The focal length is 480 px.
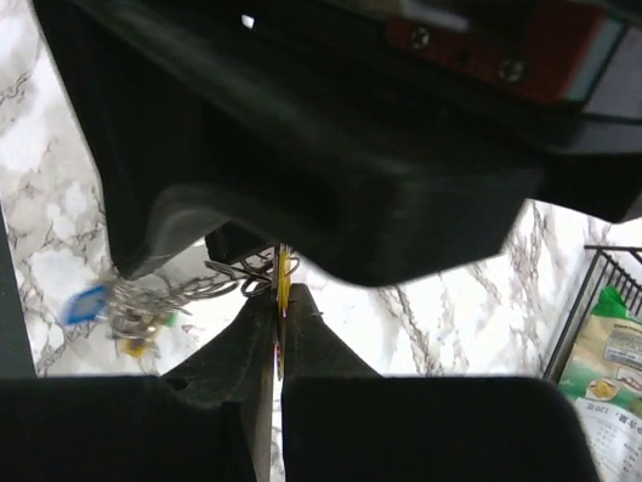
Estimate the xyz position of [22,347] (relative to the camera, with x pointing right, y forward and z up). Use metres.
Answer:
(-0.210, 0.327, -0.075)

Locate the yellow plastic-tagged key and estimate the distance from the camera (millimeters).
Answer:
(282, 279), 130 millimeters

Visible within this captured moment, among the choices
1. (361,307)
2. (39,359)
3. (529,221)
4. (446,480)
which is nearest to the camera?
(446,480)

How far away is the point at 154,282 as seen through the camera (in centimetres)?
36.2

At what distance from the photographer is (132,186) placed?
0.103 metres

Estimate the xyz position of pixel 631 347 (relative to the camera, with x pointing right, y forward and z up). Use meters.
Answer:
(0.310, 0.486, -0.106)

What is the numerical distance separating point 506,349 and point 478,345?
0.038 metres

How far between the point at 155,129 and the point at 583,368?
1.737 ft

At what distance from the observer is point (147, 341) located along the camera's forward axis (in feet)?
1.178

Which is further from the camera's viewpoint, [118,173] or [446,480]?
[118,173]

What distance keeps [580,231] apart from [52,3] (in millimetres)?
582

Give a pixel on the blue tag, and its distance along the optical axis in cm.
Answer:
(85, 304), 34.1 cm

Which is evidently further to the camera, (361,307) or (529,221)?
(529,221)

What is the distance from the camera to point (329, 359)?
86 millimetres

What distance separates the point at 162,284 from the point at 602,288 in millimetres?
485

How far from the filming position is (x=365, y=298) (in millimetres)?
438

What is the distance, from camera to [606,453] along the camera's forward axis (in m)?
0.429

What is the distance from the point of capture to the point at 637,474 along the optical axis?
0.424 meters

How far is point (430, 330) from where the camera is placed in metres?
0.468
